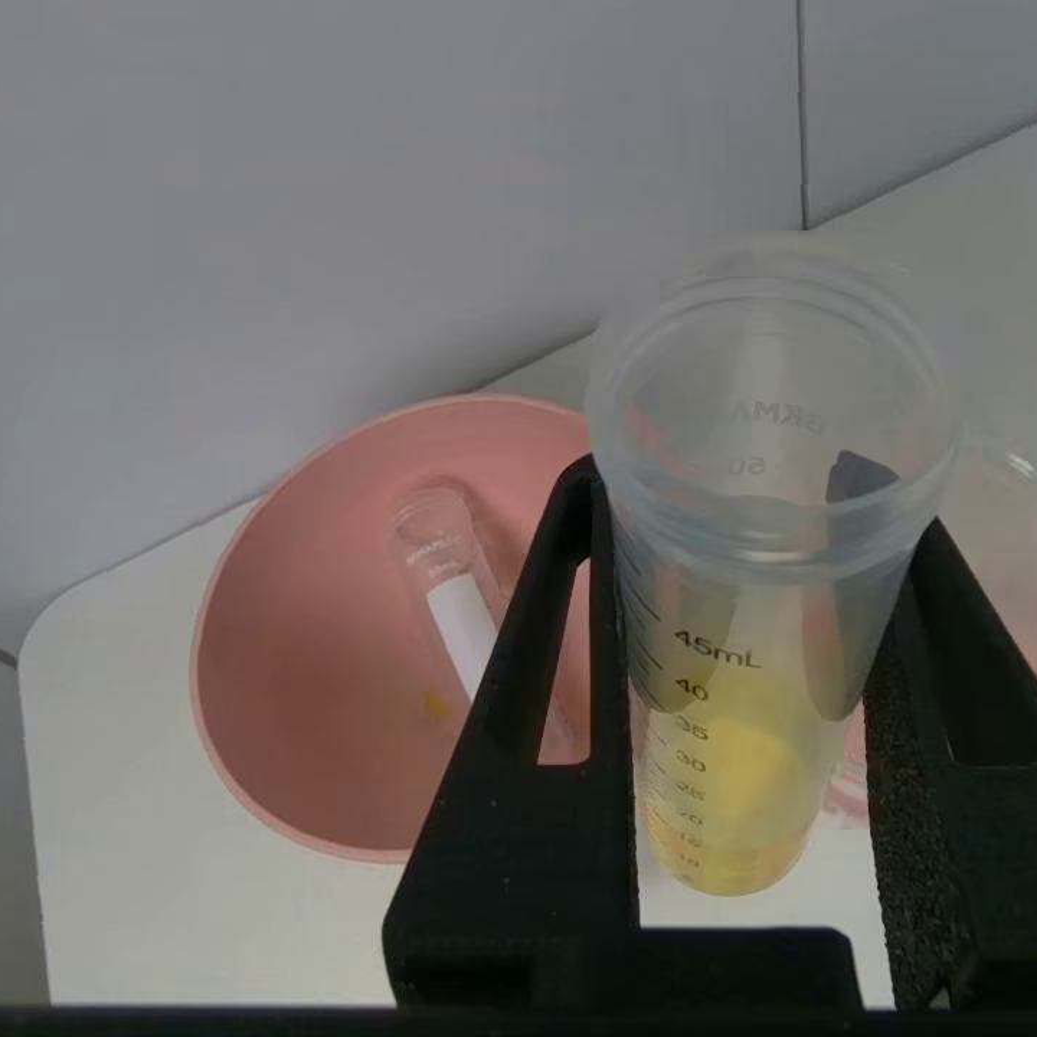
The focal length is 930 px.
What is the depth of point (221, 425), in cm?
36.2
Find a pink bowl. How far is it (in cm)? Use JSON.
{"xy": [314, 720], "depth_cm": 30.4}
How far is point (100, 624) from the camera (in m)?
0.379
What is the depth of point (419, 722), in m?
0.325
